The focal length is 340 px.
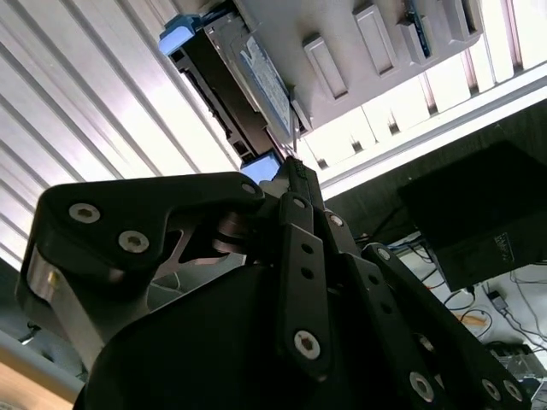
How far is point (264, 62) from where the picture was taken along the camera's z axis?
0.251 metres

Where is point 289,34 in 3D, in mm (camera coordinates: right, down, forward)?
(14, -142, 282)

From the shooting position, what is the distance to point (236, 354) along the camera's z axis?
64mm

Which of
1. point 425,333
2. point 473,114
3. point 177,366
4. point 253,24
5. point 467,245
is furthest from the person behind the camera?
point 467,245

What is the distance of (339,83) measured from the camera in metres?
0.299

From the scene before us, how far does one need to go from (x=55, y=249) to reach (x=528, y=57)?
1.261 feet

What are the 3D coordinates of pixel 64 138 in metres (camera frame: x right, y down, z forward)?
(-0.213, -0.066, 0.344)

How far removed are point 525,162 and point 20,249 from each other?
4.299 feet

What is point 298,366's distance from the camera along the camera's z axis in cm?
6.0

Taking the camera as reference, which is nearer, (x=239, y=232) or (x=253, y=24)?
(x=239, y=232)

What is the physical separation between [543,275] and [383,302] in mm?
1769

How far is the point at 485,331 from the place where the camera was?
1623 millimetres

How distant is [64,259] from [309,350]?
54 mm

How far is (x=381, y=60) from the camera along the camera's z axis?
0.946ft

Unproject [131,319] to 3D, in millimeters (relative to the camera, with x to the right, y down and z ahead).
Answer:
(-29, 24, 70)

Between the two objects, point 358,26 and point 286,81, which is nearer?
point 358,26

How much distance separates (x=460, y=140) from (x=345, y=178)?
1.046 metres

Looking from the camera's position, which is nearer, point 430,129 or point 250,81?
point 250,81

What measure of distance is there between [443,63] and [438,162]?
3.484ft

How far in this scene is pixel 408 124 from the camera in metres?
0.334

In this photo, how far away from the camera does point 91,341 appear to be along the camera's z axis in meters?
0.066

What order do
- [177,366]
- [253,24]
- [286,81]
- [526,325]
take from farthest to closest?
[526,325] > [286,81] > [253,24] > [177,366]

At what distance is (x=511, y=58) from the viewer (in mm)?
300
